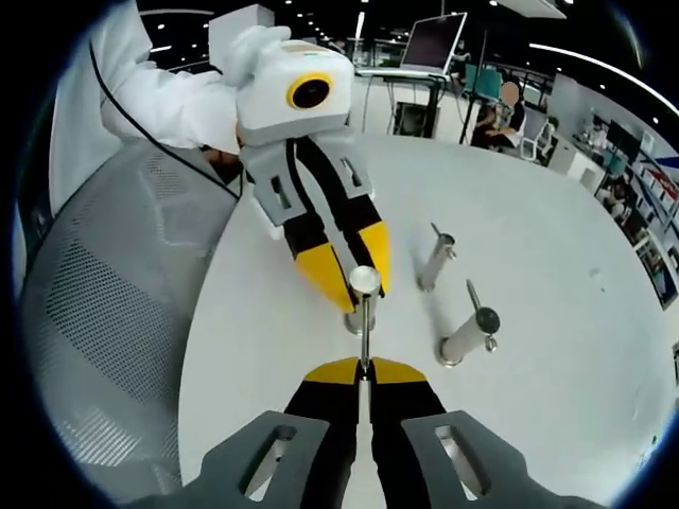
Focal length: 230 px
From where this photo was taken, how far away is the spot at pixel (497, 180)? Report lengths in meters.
Approximately 0.378 meters.
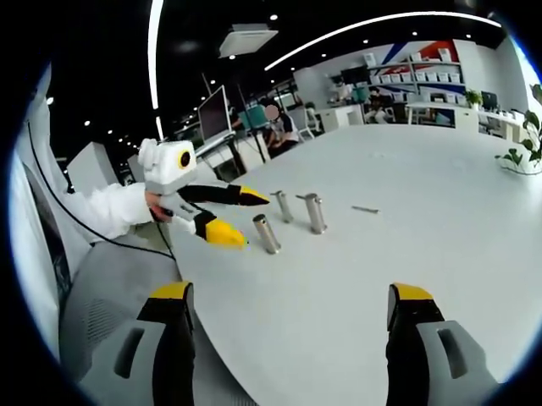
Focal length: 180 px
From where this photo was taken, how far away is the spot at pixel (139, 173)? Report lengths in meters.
Approximately 3.824 meters.
